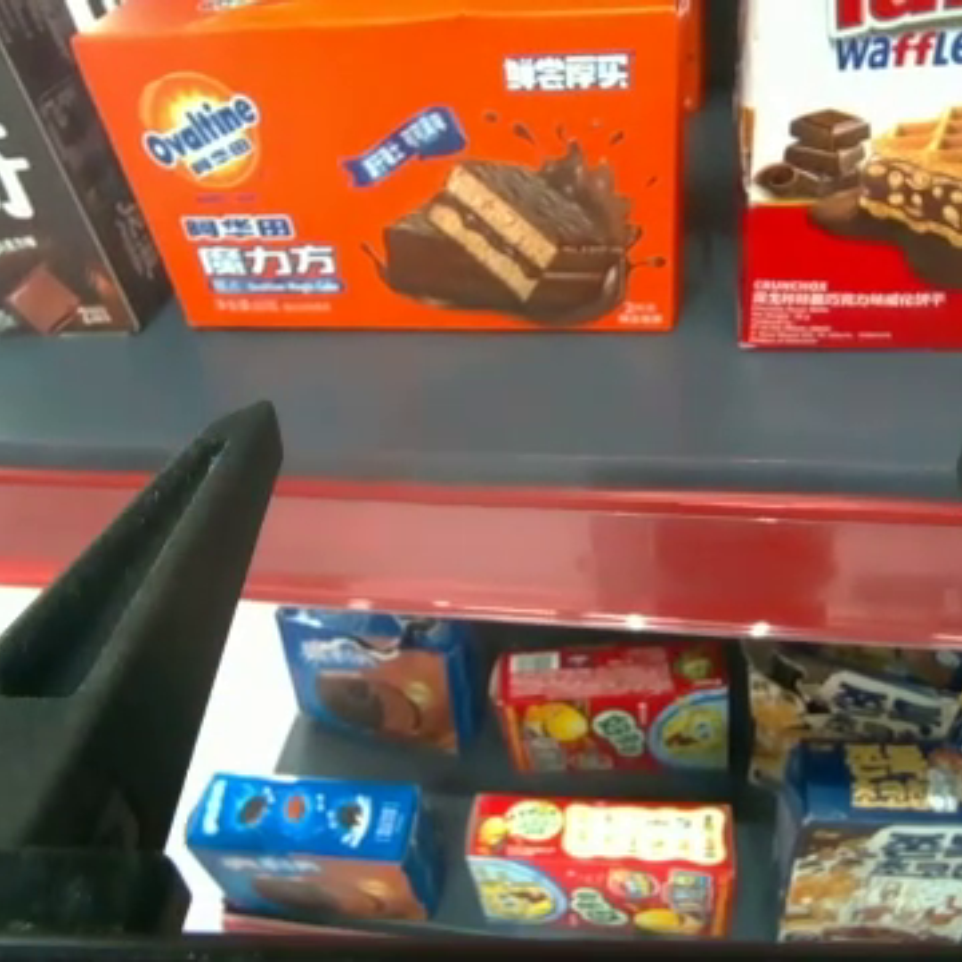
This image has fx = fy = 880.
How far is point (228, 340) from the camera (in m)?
0.31
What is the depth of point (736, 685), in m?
0.58
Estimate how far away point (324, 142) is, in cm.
25.7
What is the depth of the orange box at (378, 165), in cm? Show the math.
Actual span ≈ 17.4 cm
Endpoints: (124, 165), (680, 165)
Span in pixels = 680 - 124 = 556 px
Distance = focal length × actual span / span in pixels = 880 × 17.4 / 556 = 27.5 cm
